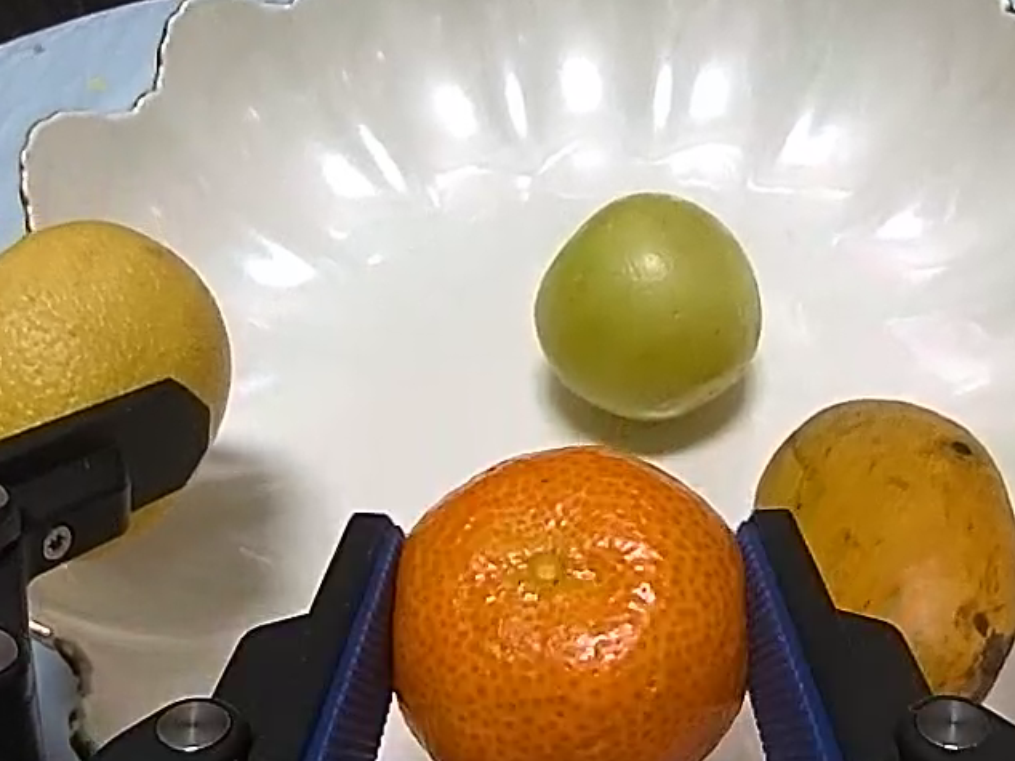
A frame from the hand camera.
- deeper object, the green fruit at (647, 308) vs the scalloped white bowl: scalloped white bowl
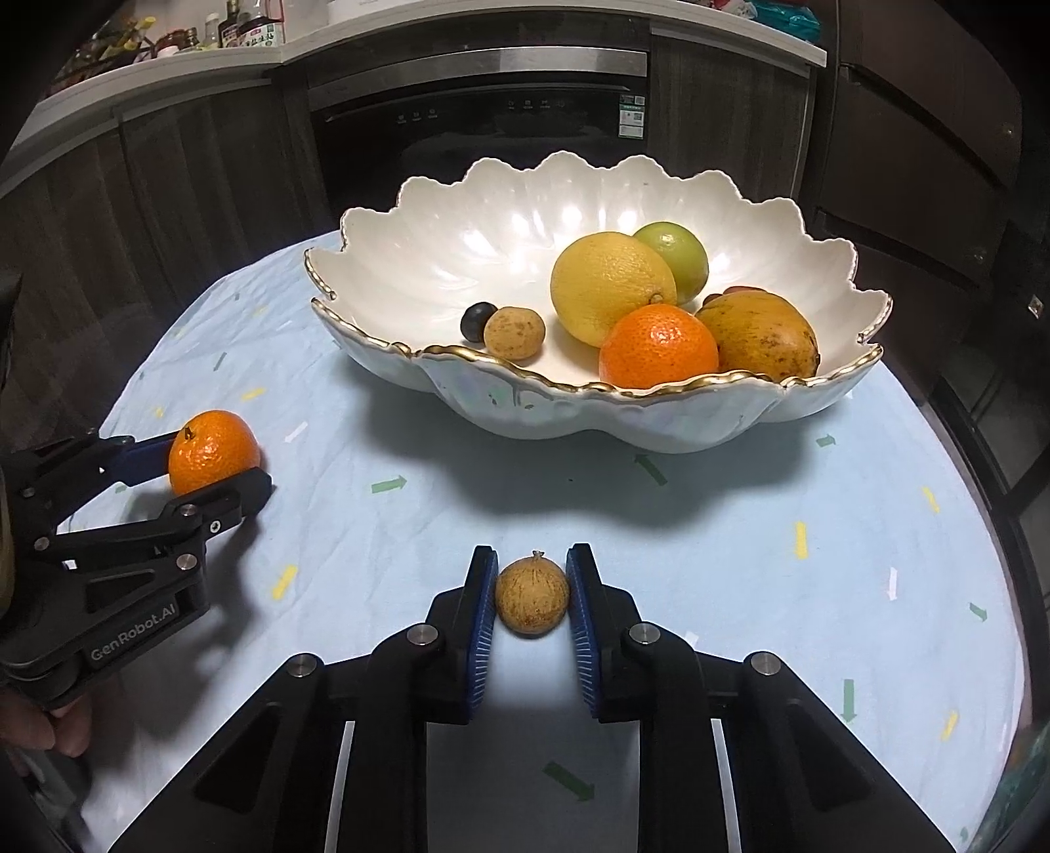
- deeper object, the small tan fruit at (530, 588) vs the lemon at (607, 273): lemon
